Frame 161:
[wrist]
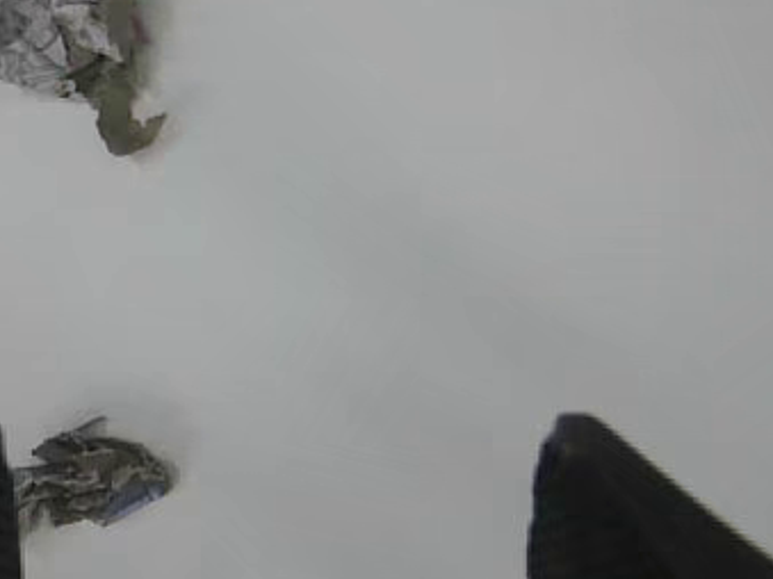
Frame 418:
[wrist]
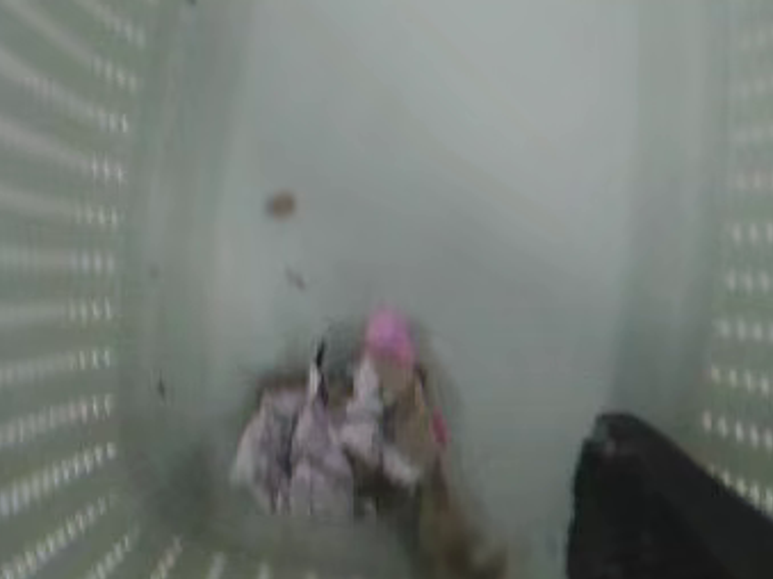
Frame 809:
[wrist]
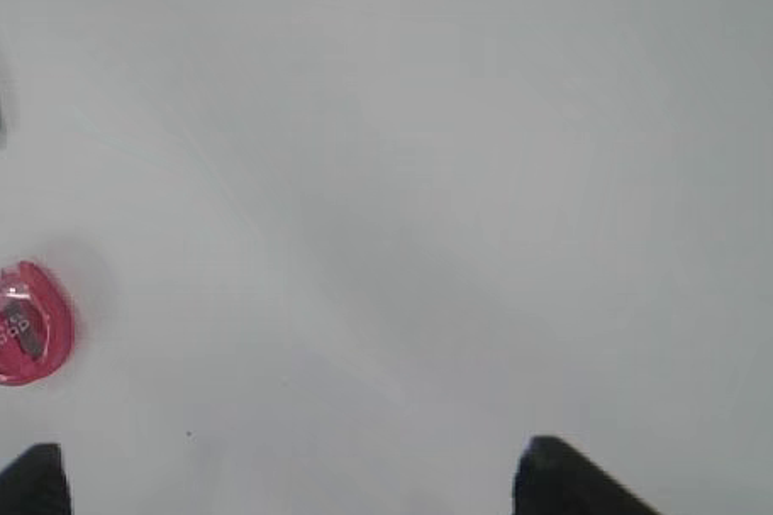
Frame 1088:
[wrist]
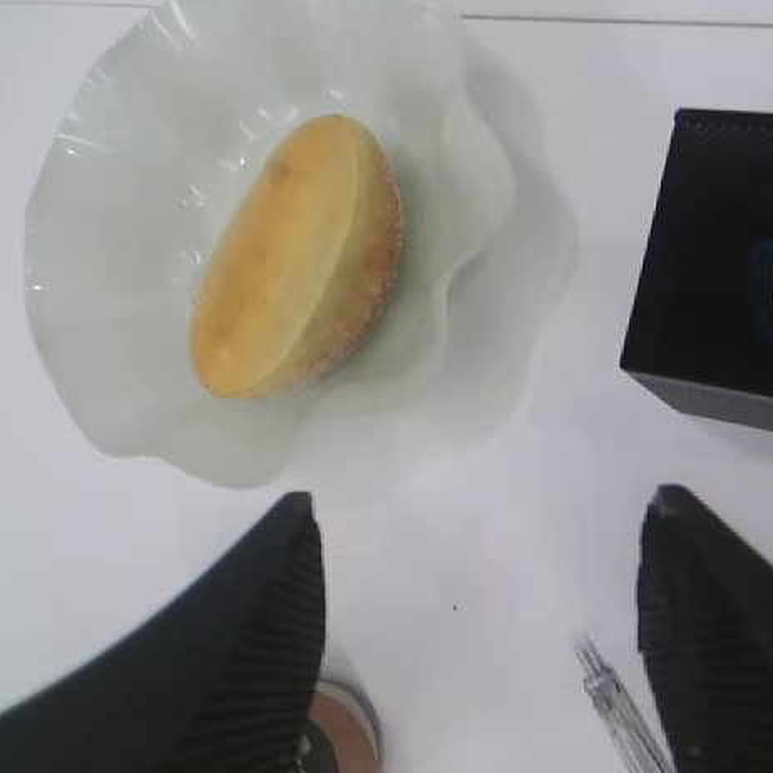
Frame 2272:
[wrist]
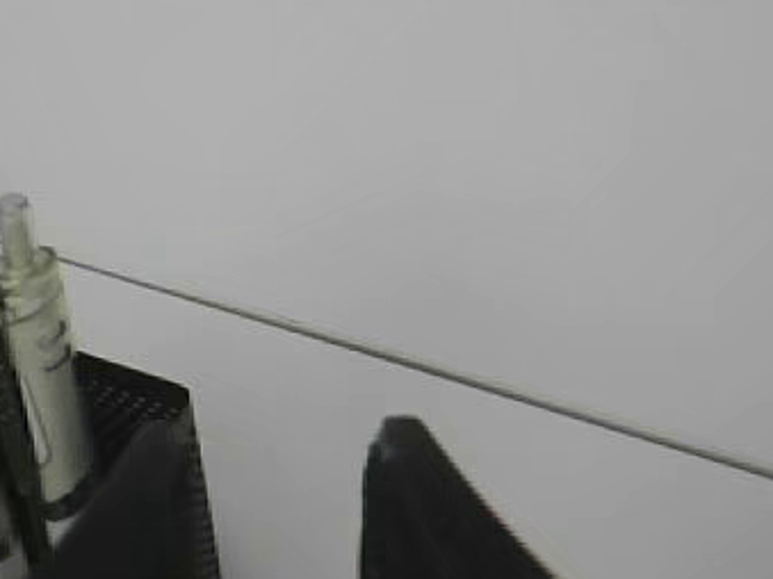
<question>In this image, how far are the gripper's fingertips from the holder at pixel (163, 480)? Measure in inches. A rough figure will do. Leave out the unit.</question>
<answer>1</answer>
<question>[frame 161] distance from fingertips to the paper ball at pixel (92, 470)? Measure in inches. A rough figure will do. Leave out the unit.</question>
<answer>8</answer>
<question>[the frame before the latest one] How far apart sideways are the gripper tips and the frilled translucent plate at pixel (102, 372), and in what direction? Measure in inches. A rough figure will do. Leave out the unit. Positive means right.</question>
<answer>-6</answer>
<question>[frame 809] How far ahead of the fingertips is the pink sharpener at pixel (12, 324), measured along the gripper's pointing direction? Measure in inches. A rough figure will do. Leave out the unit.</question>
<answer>6</answer>
